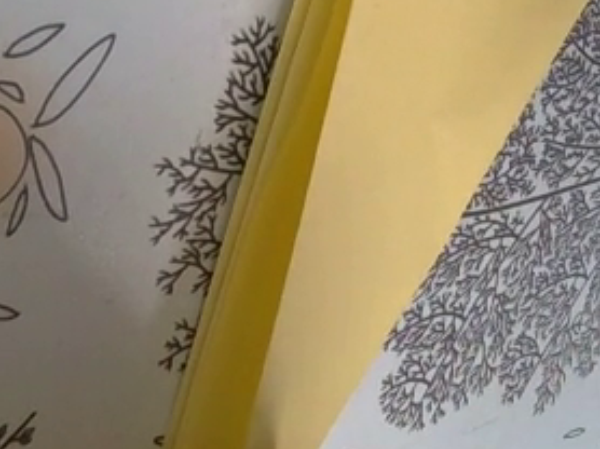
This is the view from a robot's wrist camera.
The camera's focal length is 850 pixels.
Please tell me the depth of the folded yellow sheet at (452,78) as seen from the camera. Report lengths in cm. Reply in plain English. Measured from the camera, the folded yellow sheet at (452,78) is 10.8 cm away.
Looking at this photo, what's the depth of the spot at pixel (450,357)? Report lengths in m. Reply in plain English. Measured from the camera, the spot at pixel (450,357) is 0.133 m away.
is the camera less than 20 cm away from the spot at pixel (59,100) Yes.
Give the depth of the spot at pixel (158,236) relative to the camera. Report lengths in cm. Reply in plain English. The estimated depth of the spot at pixel (158,236) from the camera is 8.4 cm.
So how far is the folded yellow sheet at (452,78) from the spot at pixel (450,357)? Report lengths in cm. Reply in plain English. The estimated distance from the spot at pixel (450,357) to the folded yellow sheet at (452,78) is 4.5 cm.
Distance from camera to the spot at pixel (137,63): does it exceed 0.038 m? Yes.
